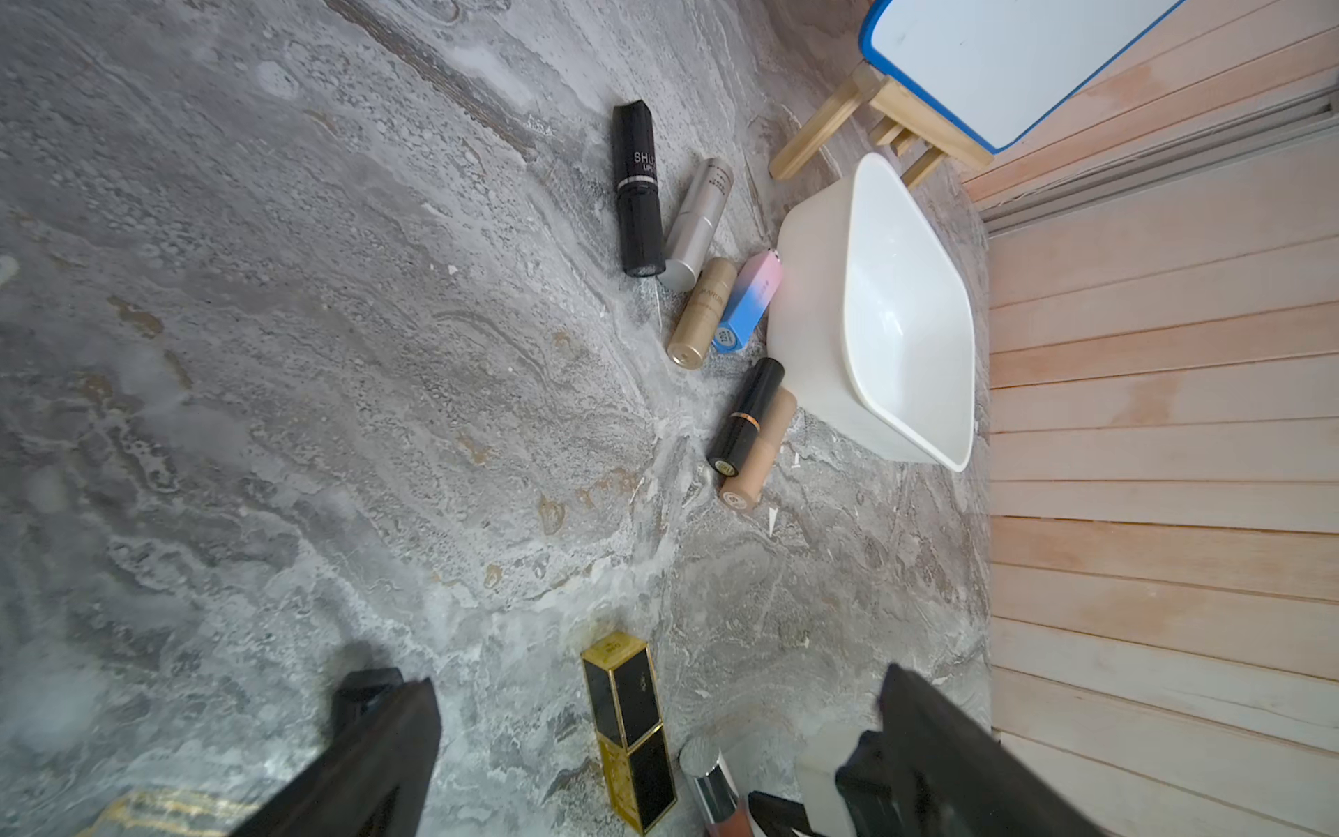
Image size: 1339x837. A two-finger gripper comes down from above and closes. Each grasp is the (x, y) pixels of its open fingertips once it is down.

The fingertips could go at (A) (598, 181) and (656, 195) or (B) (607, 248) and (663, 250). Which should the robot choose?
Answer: A

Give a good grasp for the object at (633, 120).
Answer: [[589, 174], [664, 203]]

